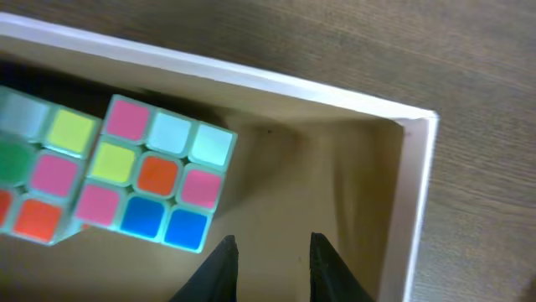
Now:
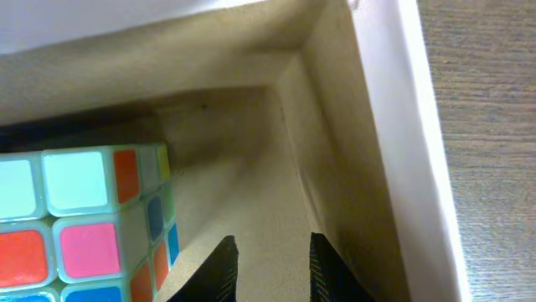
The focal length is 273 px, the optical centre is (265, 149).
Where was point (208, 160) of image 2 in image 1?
[279, 159]
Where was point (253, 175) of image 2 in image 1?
[306, 177]
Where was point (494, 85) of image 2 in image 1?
[478, 155]
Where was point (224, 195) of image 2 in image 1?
[283, 186]
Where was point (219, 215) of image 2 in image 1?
[276, 200]
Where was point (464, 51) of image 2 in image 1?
[462, 127]
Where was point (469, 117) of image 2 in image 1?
[459, 173]
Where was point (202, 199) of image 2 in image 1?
[267, 185]
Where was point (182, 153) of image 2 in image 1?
[262, 149]
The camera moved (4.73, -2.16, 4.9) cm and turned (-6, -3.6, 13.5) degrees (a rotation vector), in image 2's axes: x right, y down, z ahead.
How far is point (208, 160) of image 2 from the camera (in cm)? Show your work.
In image 1: (279, 159)
Lens distortion: small
Corrected for the turn = (279, 159) rotated by (6, 3.6, -13.5) degrees = (295, 125)
Parallax in x = 295 - 208 = 87 px
Pixels from centre = 295 - 265 = 30 px
Depth = (focal length × move right - pixels from centre × move ahead) / parallax = (273 × 4.73 - 30 × 4.9) / 87 = (1291.29 - 147) / 87 = 1144.29 / 87 = 13.2 cm
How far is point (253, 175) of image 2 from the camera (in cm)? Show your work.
In image 1: (306, 177)
Lens distortion: small
Corrected for the turn = (306, 177) rotated by (6, 3.6, -13.5) degrees = (326, 136)
Parallax in x = 326 - 253 = 73 px
Pixels from centre = 326 - 265 = 61 px
Depth = (focal length × move right - pixels from centre × move ahead) / parallax = (273 × 4.73 - 61 × 4.9) / 73 = (1291.29 - 298.9) / 73 = 992.39 / 73 = 13.6 cm
